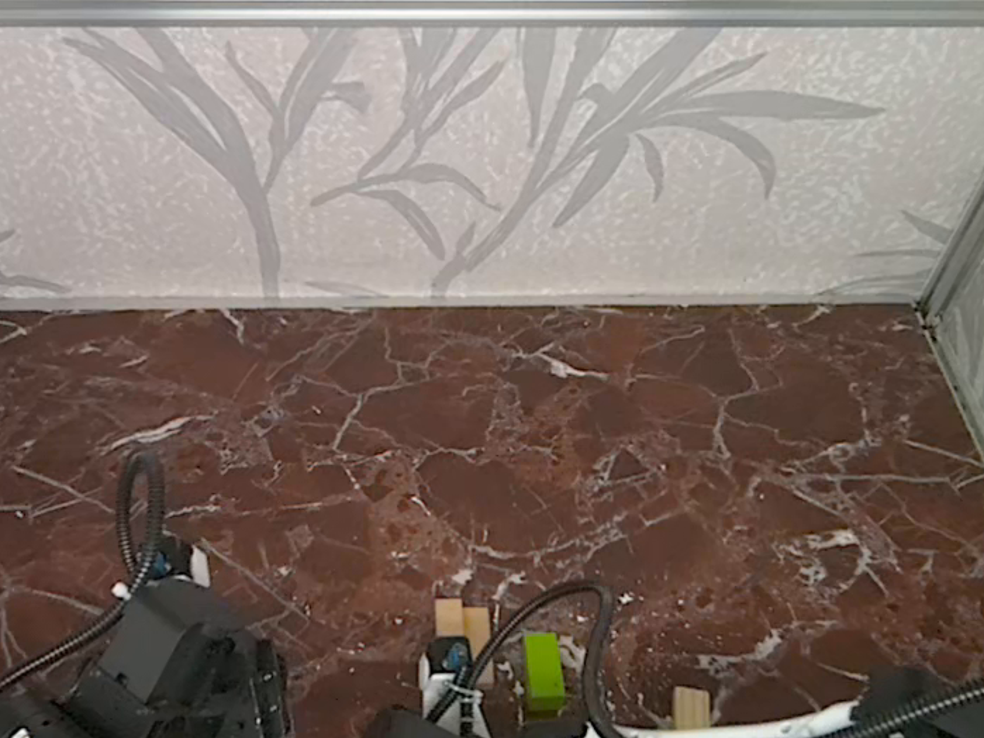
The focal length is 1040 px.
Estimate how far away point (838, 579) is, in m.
1.011
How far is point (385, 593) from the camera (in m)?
0.998
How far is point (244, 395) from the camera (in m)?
1.158
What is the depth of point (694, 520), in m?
1.054
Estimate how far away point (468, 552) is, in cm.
103.0
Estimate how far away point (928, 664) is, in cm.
95.8
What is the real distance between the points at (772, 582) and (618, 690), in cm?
19.8
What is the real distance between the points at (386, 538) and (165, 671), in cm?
48.1
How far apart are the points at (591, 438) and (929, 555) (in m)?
0.350
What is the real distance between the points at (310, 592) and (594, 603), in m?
0.273
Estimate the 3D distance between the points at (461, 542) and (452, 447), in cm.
11.8
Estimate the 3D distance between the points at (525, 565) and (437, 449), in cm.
16.2
